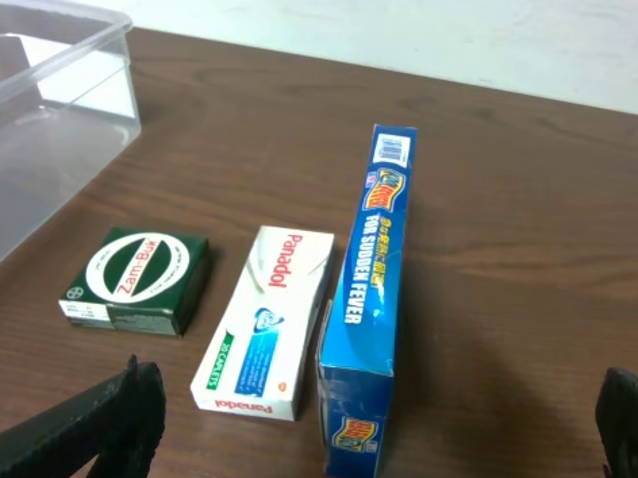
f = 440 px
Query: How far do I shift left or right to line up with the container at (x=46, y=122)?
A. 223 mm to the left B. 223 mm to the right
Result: A
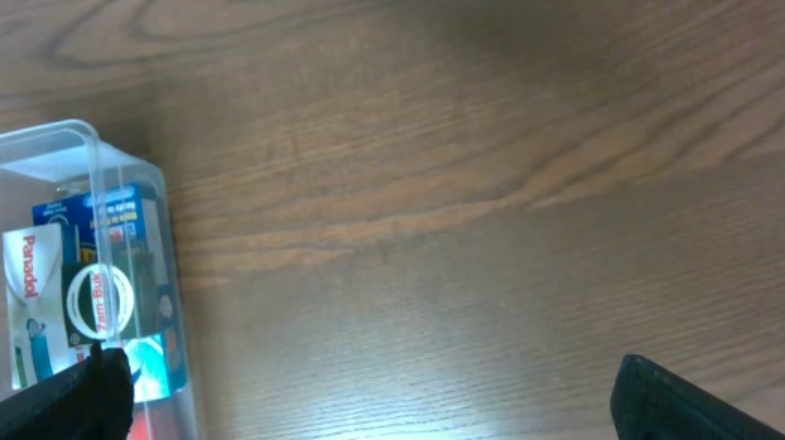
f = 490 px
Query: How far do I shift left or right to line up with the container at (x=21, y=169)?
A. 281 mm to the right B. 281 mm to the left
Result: B
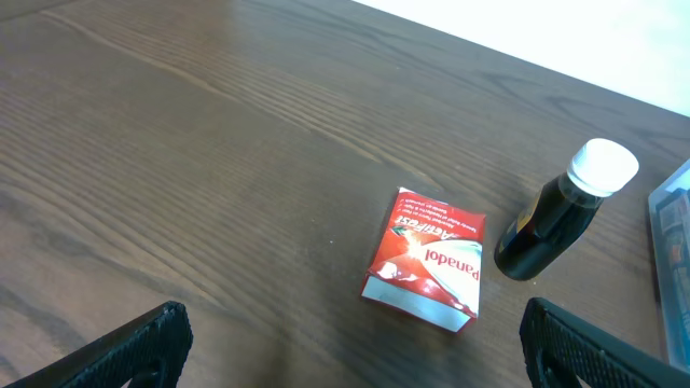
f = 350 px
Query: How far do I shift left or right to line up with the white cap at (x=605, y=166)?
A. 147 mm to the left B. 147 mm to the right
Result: B
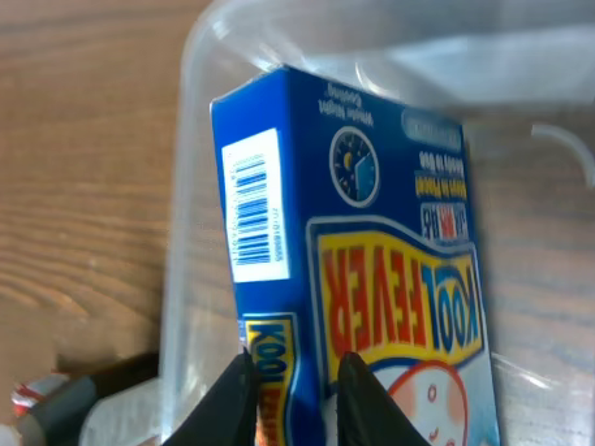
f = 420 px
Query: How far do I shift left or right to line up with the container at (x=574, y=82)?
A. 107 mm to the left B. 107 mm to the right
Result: B
